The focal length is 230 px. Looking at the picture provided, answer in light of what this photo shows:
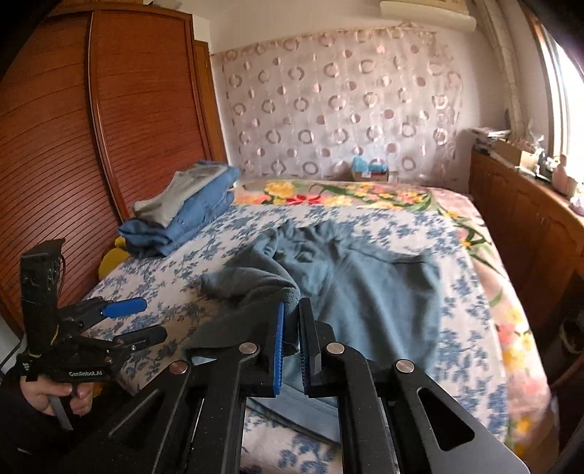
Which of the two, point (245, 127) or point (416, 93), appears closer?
point (416, 93)

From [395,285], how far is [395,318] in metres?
0.05

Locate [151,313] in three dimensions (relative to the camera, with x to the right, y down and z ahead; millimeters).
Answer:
(-184, 81, 270)

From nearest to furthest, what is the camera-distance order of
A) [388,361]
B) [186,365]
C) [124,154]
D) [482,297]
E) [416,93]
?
[186,365] < [388,361] < [482,297] < [124,154] < [416,93]

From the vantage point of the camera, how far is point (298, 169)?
2123 millimetres

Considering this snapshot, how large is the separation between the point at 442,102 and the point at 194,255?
2.14 meters

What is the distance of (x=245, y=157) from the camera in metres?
2.22

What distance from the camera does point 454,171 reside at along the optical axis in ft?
5.27

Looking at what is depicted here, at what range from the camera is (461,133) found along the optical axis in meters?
1.41

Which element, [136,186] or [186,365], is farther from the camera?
[136,186]

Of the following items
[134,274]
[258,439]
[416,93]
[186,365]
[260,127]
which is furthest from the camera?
[260,127]

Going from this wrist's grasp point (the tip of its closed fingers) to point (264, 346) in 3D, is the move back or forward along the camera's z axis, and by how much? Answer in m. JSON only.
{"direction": "back", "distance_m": 0.044}

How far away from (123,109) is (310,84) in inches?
62.29

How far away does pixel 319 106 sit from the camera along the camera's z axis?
1.74 m

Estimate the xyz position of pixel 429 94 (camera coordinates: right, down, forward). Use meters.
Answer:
(1.167, -1.314, 1.346)

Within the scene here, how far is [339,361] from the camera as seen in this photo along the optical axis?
7.4 centimetres

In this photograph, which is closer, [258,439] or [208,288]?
[258,439]

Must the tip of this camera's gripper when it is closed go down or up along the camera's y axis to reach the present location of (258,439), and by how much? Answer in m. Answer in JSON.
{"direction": "down", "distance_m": 0.100}

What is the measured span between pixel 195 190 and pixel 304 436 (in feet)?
1.44

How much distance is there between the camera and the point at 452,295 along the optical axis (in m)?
0.24

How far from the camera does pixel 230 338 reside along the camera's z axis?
0.14 meters

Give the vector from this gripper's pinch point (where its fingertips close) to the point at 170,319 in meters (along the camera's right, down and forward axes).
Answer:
(-0.147, 0.046, 0.128)

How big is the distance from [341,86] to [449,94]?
95.7 centimetres

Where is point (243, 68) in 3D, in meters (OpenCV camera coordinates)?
(-0.427, -1.741, 1.682)

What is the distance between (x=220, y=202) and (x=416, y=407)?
51.7cm

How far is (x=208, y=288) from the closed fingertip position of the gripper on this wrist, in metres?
0.15

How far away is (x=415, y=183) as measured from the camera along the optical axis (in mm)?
1800
